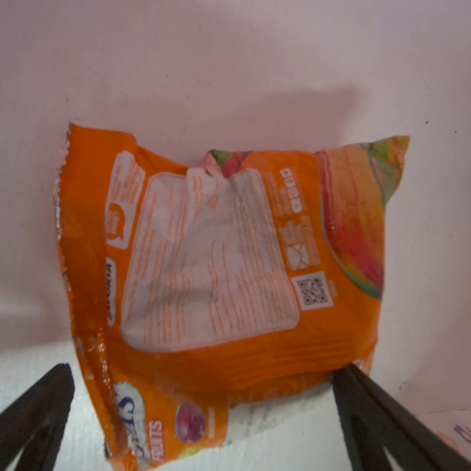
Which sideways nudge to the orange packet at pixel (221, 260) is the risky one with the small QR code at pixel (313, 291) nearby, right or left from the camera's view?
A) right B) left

A

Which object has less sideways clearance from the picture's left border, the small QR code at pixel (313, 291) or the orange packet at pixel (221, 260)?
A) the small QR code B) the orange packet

B

